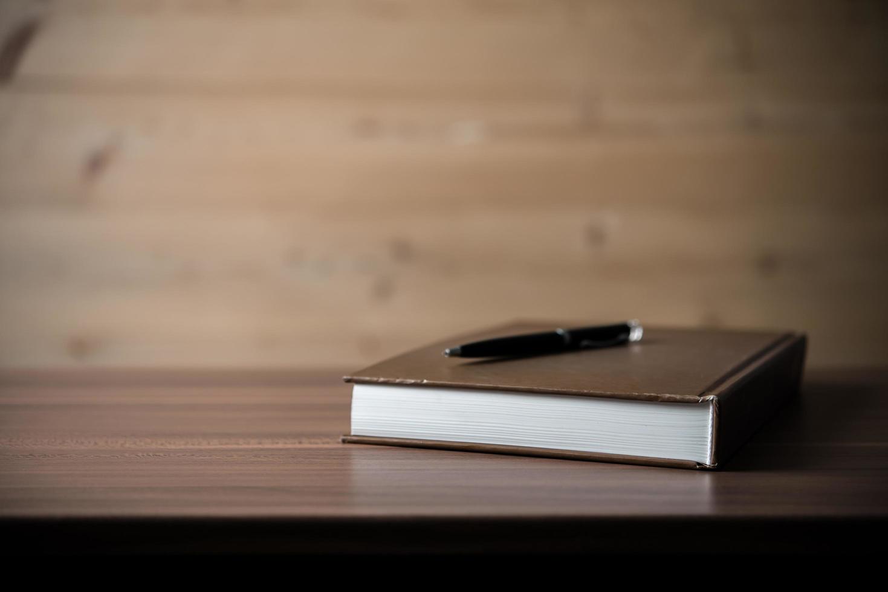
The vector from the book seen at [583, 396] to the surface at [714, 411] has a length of 5.1 centimetres.
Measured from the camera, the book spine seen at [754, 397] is 54.2 centimetres away.
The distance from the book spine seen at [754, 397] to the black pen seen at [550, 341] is 10.1 centimetres.
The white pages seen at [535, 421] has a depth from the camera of 51.4 centimetres.
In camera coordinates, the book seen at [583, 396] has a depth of 50.4 centimetres.
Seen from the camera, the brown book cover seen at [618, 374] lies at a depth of 53.3 centimetres.
